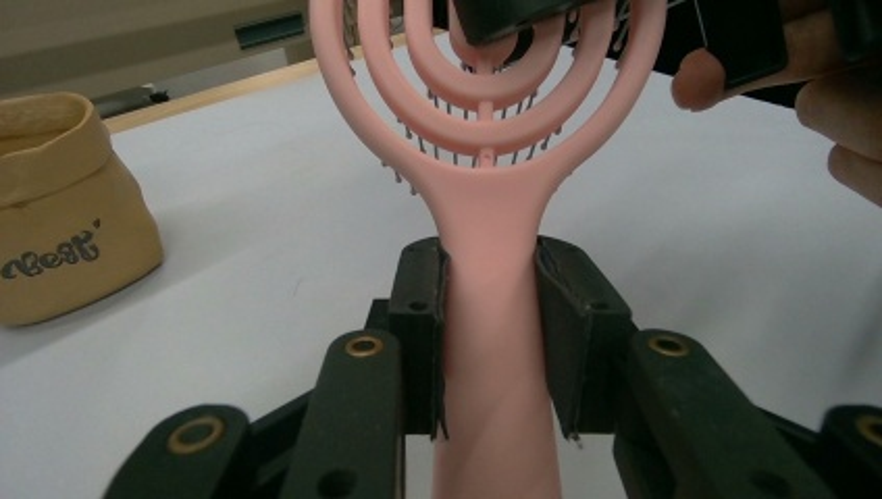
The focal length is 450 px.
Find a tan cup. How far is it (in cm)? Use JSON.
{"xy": [63, 208], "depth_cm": 18.5}
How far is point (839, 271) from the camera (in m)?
0.209
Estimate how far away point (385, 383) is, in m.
0.062
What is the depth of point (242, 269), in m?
0.229
